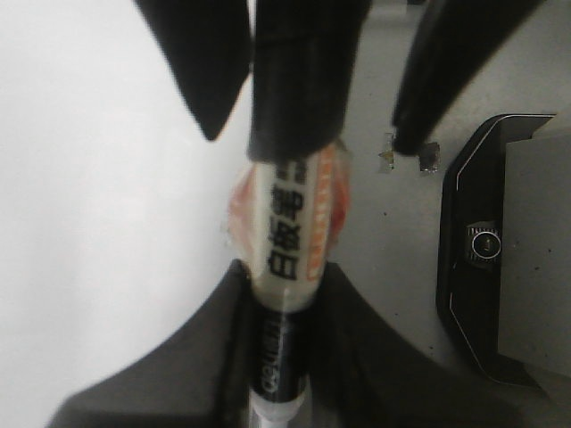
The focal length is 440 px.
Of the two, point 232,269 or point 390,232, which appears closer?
point 232,269

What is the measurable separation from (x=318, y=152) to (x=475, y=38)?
0.111 feet

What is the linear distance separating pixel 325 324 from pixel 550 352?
64.1 centimetres

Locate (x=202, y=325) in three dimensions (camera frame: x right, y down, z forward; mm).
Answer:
(-16, 26, 87)

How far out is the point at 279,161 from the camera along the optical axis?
0.089m

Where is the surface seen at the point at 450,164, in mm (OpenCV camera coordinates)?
(355, -68, 956)

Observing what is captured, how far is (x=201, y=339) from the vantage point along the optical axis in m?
0.081

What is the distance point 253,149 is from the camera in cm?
9.2

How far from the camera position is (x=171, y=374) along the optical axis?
6.6 centimetres

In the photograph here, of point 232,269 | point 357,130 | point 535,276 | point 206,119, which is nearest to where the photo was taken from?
point 206,119

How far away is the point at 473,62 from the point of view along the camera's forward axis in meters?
0.072

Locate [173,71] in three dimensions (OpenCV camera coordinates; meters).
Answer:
(-0.020, -0.023, 0.081)

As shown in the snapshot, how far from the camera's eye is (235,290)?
4.13 inches

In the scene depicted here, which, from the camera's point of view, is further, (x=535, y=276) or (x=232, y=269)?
(x=535, y=276)

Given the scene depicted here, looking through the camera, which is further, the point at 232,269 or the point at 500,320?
the point at 500,320

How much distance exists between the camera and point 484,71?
0.963m

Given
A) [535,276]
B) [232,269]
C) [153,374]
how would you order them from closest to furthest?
[153,374]
[232,269]
[535,276]

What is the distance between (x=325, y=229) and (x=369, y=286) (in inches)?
35.50

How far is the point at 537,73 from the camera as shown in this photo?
0.936 metres

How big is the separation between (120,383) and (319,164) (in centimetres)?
5.2

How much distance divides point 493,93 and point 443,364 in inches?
22.92

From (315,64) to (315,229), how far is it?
3.7 cm

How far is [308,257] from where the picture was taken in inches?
4.01
